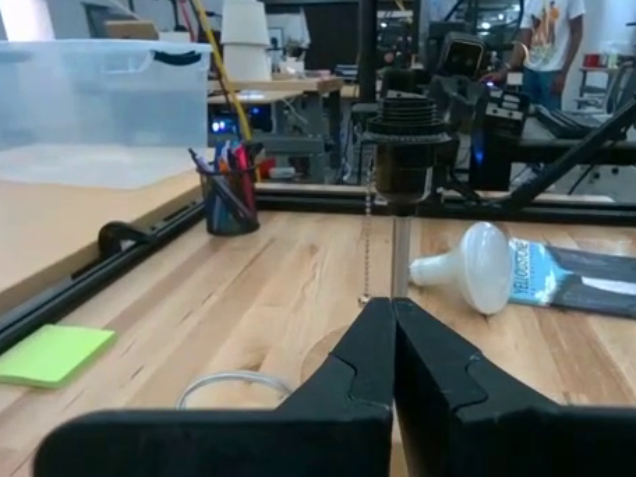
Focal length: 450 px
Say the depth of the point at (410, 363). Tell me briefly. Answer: Approximately 0.078 m.
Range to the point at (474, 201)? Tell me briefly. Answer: I'd estimate 0.720 m.
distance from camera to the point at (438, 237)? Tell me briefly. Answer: Somewhere near 0.645 m.
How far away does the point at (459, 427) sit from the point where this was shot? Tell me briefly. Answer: Depth: 0.056 m.
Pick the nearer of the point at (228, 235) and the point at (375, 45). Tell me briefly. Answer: The closer one is the point at (228, 235).
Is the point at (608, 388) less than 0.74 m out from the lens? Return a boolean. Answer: True
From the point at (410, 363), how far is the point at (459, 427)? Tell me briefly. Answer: Straight line: 0.022 m.
